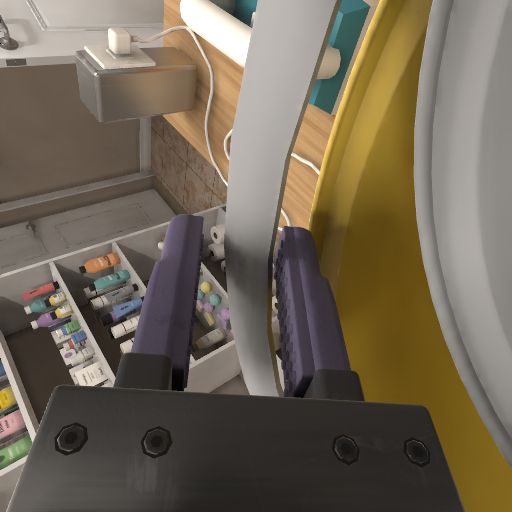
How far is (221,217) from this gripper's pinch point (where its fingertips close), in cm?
220.2

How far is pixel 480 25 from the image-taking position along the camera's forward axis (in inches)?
2.61

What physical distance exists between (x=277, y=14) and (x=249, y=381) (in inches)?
5.14

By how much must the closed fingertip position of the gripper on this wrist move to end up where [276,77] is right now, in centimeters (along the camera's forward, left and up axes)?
(-4.7, -1.0, 3.3)

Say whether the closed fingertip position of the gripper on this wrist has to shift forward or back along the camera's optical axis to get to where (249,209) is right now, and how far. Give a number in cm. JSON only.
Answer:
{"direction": "back", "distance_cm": 2.3}

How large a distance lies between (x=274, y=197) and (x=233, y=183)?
0.041 ft

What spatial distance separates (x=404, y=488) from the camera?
0.062 metres

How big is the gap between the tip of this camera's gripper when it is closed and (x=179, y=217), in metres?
0.023

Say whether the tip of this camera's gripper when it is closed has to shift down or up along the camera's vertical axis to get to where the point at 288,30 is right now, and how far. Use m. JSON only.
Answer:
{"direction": "up", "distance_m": 0.039}

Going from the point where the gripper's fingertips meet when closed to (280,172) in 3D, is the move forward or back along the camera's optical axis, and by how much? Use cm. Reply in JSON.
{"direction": "back", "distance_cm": 3.2}

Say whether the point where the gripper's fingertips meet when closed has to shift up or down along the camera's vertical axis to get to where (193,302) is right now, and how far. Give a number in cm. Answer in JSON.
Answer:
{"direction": "down", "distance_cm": 1.8}

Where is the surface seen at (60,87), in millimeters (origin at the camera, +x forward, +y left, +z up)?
(2269, 1162, 1002)

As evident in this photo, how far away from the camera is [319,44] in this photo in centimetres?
7.7

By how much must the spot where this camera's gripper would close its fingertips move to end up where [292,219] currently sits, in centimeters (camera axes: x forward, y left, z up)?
(43.5, -5.9, 4.8)

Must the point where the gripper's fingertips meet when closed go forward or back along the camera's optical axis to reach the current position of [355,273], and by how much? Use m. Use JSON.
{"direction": "forward", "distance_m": 0.038}

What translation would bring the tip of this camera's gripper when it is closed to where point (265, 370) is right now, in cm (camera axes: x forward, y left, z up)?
(2.0, -0.9, -5.1)

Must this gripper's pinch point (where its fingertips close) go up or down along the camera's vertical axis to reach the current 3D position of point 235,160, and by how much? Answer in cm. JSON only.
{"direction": "up", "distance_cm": 2.0}

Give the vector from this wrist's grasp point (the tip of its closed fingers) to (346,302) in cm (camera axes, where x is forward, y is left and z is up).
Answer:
(4.3, -4.6, -2.7)

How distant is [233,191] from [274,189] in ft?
0.042

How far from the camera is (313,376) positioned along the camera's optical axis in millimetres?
87
